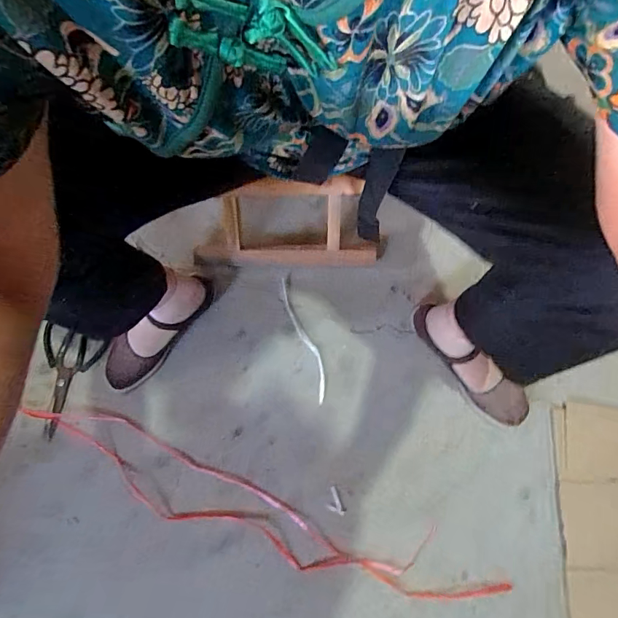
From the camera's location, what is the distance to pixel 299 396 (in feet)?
2.157

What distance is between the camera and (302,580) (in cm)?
59.1

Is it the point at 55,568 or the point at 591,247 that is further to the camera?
the point at 55,568

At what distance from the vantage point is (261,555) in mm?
594

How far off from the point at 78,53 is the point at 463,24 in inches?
7.32

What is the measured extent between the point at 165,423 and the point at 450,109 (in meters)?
0.575

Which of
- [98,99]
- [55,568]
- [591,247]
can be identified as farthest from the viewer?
[55,568]

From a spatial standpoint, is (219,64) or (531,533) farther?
(531,533)

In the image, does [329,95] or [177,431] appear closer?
[329,95]

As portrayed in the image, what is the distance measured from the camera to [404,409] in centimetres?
65.1

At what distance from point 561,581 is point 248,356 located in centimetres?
54.4

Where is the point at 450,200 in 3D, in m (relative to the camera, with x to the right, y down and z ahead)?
(0.125, -0.096, 0.366)

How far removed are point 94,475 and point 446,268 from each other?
2.134 ft

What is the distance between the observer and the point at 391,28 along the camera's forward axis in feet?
0.686

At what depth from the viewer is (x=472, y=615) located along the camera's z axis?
55.7cm

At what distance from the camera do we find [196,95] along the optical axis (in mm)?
230

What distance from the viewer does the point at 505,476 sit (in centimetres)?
61.5

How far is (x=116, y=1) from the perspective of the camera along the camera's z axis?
0.177 meters

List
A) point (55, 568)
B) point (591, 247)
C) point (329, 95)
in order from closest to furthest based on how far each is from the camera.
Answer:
point (329, 95)
point (591, 247)
point (55, 568)

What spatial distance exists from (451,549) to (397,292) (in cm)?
38.8

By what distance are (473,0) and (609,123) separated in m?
0.087

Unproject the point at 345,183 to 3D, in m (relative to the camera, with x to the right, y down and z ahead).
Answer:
(0.044, -0.154, 0.508)

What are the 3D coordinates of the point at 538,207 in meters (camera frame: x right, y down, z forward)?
(0.175, -0.078, 0.315)
